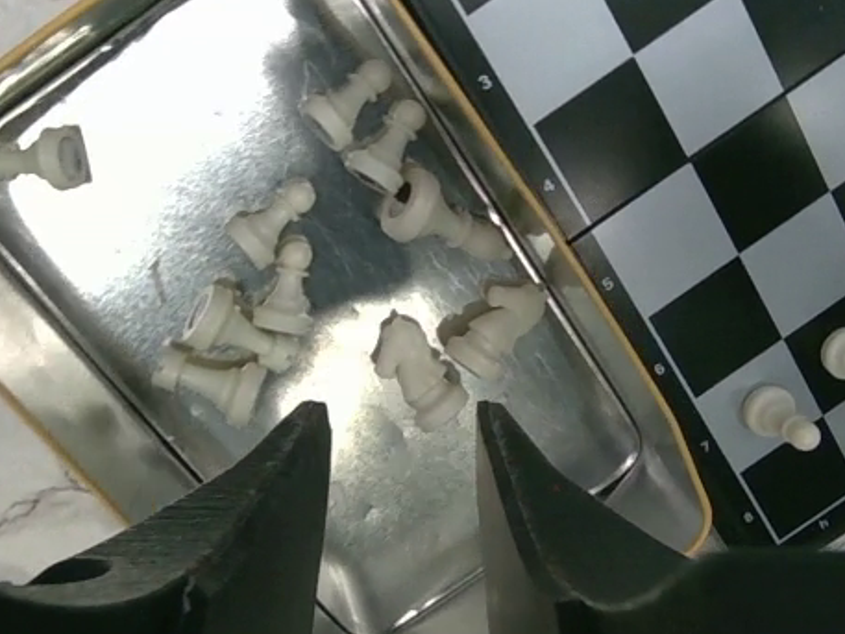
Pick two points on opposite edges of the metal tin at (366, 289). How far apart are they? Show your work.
Actual size ≈ 13.3 cm
Endpoints: (92, 480), (520, 183)
Apparent size = √((520 − 92)² + (480 − 183)²) = 521 px
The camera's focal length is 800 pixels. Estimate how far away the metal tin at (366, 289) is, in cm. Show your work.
Depth = focal length × actual size / apparent size = 800 × 13.3 / 521 = 20.4 cm
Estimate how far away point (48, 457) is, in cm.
22.5
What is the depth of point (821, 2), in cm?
20.9
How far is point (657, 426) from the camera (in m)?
0.242
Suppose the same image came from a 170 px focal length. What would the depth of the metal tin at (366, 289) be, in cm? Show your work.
Depth = focal length × actual size / apparent size = 170 × 13.3 / 521 = 4.3 cm
